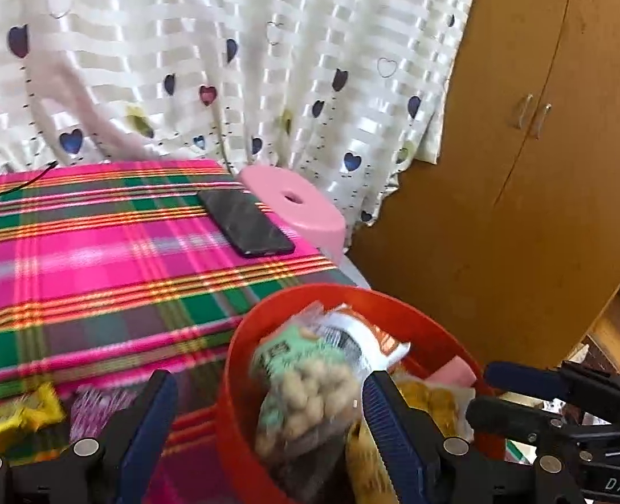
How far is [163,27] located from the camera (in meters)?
0.492

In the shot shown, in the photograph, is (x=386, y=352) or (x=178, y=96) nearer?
(x=386, y=352)

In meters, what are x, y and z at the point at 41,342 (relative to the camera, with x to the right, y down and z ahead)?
(-0.204, 0.065, 0.203)

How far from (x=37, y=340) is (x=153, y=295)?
114 mm

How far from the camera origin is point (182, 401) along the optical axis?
0.215 m

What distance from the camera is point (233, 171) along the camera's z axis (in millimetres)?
796

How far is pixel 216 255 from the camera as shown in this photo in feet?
1.235

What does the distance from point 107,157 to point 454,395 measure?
25.18 inches

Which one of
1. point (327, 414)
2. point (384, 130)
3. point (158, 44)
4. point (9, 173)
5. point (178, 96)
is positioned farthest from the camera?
point (384, 130)

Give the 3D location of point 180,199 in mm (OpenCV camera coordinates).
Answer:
(-179, -77, 466)

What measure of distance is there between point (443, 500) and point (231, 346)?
6.46 inches

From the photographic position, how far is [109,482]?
55mm

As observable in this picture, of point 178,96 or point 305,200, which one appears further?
point 305,200

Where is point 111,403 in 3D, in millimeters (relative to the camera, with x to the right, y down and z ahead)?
(-110, 84, 160)

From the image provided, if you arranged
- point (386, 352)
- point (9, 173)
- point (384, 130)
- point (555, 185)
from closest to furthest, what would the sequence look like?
point (386, 352), point (9, 173), point (555, 185), point (384, 130)

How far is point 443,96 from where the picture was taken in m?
0.879

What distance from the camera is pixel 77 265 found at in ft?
0.938

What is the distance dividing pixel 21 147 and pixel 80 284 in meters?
0.430

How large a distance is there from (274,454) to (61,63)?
579 mm

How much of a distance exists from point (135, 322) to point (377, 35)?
819mm

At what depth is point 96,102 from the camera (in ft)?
1.486

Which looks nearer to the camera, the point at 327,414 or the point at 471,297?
the point at 327,414

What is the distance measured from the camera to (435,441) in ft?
0.252
